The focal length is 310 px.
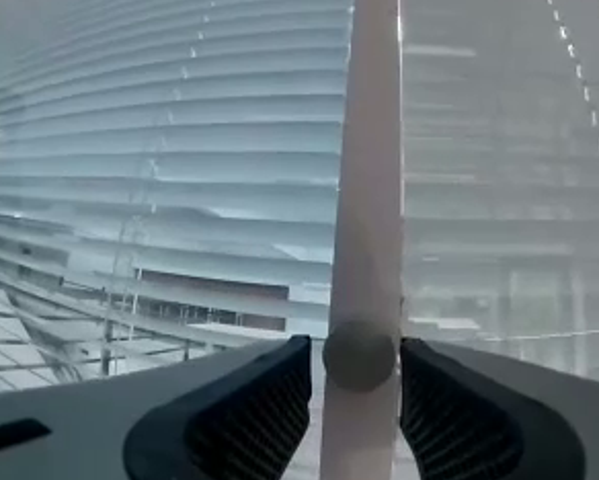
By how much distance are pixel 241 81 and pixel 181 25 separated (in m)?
0.113

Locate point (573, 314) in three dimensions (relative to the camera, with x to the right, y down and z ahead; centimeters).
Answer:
(14.9, 4.9, 13.5)

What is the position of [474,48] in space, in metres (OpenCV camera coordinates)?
(0.126, -0.137, 0.175)

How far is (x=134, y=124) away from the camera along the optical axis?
9.24 inches

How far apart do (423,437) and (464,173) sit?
0.140m

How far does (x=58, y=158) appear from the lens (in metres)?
0.248

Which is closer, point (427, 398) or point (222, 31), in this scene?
point (427, 398)

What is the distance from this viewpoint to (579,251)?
14.0cm

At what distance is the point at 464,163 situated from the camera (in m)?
0.165

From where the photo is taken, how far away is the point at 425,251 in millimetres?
163

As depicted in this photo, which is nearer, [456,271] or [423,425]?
[423,425]

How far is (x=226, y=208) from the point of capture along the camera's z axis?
19.8cm

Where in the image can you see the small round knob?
(360, 355)

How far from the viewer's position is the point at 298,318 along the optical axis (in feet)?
0.570

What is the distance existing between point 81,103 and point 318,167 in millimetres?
252

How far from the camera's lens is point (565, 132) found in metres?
0.152

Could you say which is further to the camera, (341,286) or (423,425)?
(341,286)
